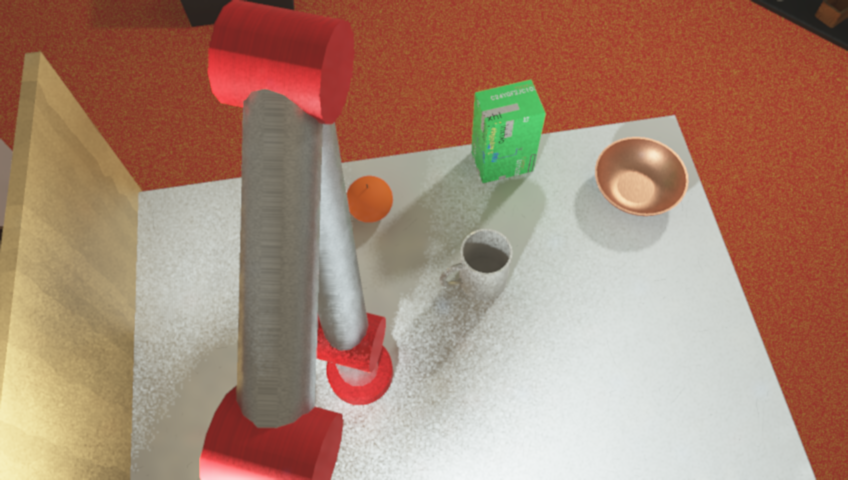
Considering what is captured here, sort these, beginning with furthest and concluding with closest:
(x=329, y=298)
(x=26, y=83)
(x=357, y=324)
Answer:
(x=26, y=83), (x=357, y=324), (x=329, y=298)

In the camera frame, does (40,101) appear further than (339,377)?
No

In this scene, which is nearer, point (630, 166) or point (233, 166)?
point (630, 166)

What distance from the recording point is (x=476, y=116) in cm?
114.8

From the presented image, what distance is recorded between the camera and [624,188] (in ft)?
4.00

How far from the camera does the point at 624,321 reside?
43.94 inches

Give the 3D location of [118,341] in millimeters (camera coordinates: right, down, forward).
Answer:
(-449, 149, 1058)

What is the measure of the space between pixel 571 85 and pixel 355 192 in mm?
1363

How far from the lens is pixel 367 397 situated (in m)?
1.04

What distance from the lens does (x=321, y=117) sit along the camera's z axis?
50.3 centimetres

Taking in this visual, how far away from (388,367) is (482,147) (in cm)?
38.1

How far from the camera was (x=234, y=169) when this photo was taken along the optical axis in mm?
2198

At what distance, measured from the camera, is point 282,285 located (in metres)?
0.50

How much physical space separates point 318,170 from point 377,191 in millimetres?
636

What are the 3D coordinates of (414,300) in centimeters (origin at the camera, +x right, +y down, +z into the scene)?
(-1.5, 9.6, 114.0)

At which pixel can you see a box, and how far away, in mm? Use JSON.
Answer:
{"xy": [506, 130], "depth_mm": 1109}

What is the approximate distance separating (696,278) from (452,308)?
0.39 m

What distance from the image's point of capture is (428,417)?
1056 mm
